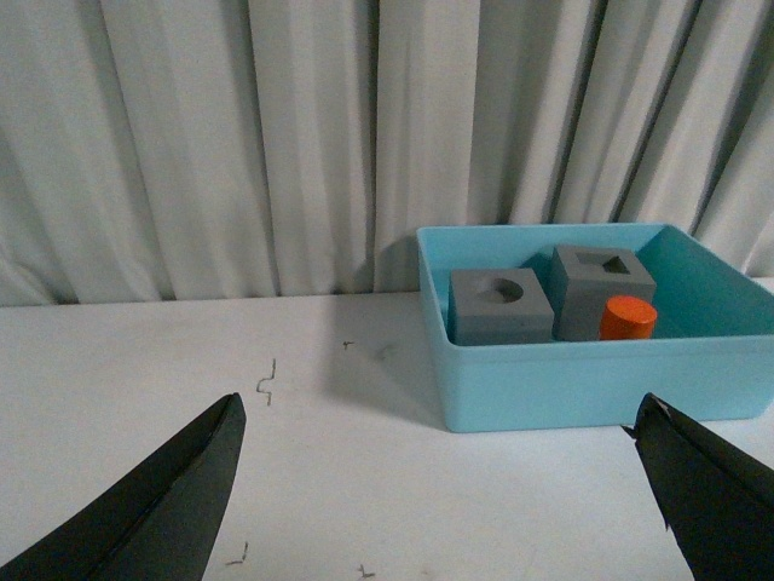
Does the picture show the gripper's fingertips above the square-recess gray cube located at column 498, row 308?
No
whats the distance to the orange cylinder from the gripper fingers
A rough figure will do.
Around 0.40 m
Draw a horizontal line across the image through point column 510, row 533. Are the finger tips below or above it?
Above
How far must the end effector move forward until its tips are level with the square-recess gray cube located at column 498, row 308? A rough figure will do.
Around 0.31 m
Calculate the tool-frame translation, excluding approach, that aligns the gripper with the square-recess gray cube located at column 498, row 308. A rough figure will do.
0.10 m to the right and 0.16 m down
